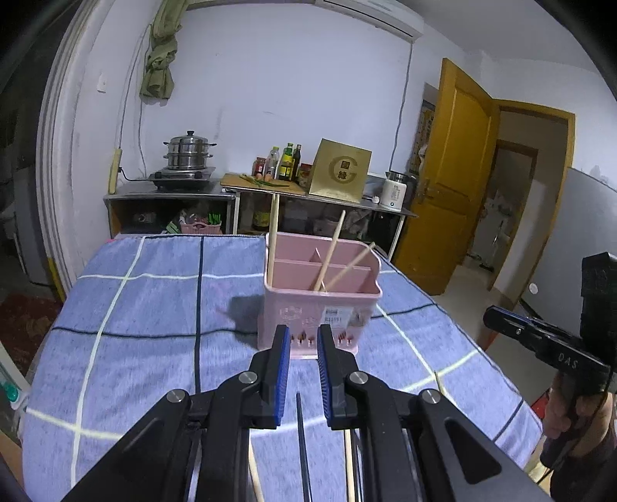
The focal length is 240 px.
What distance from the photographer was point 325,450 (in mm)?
199

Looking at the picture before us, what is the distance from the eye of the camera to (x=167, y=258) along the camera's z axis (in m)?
0.450

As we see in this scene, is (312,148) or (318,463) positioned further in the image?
(312,148)

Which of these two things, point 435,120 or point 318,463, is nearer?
point 318,463

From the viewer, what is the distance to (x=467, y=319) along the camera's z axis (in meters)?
1.780

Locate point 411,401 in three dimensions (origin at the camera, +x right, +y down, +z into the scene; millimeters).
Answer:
(36, 44, 66)

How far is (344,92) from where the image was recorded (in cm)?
130.7

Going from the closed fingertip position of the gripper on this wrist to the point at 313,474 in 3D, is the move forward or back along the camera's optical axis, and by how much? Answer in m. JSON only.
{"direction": "forward", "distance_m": 0.041}

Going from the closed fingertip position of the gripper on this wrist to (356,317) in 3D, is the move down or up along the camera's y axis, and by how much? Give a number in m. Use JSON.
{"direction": "down", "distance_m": 0.026}

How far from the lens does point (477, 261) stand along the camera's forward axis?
124.08 inches

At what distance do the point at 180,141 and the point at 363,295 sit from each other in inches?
48.90

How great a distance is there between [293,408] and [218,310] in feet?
0.643

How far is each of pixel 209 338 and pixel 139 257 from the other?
0.293 metres

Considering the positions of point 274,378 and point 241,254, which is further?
point 241,254

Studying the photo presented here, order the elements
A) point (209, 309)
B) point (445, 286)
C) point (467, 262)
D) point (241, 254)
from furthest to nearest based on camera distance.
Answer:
1. point (467, 262)
2. point (445, 286)
3. point (241, 254)
4. point (209, 309)

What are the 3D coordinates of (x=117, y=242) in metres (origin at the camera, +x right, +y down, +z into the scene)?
(-0.463, -0.068, 0.446)

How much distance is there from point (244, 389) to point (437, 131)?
5.693 ft

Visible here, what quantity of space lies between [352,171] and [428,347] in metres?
1.051

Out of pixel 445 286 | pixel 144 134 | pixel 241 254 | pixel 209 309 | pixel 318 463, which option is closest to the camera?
pixel 318 463

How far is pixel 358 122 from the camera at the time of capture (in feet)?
4.742

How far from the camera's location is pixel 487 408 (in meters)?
0.245

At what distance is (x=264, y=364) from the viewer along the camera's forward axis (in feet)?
0.296

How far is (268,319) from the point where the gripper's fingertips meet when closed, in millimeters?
158

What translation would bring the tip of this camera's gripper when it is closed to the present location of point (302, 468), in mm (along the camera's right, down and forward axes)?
(-3, 164, 46)

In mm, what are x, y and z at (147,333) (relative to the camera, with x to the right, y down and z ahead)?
(-227, 91, 277)

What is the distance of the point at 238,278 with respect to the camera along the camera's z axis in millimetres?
448

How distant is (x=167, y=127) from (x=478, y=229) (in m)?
4.039
